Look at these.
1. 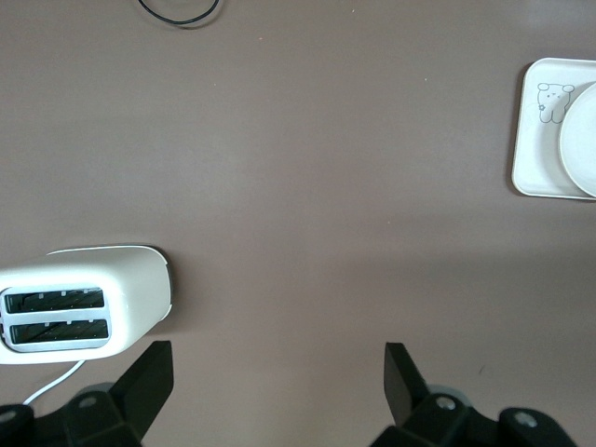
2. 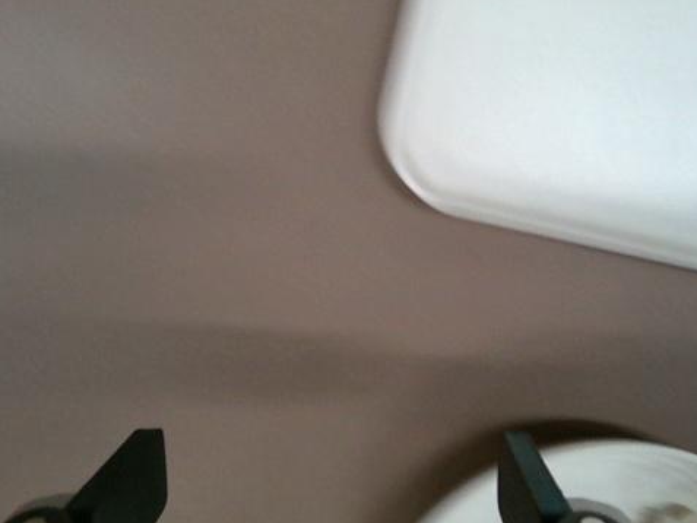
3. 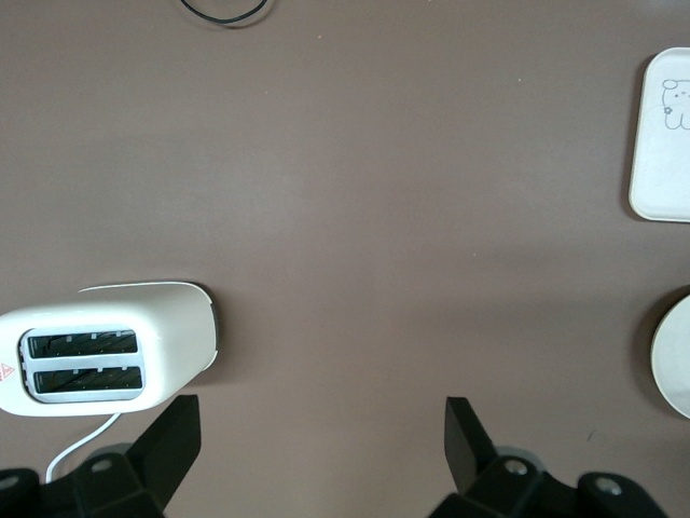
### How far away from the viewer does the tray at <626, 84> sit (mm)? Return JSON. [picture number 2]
{"estimate_mm": 226}

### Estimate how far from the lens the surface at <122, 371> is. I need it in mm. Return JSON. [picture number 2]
{"estimate_mm": 252}

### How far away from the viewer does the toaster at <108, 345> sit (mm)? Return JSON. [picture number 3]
{"estimate_mm": 509}

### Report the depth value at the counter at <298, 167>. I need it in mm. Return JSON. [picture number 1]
{"estimate_mm": 602}

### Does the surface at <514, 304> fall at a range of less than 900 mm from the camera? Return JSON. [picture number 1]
{"estimate": true}

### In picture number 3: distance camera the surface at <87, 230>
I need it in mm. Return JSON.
{"estimate_mm": 613}

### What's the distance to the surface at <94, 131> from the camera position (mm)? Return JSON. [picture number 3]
{"estimate_mm": 598}

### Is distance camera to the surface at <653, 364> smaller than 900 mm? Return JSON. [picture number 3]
{"estimate": true}

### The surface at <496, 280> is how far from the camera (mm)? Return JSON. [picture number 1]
{"estimate_mm": 623}

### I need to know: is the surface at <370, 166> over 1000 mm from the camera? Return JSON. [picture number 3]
{"estimate": false}

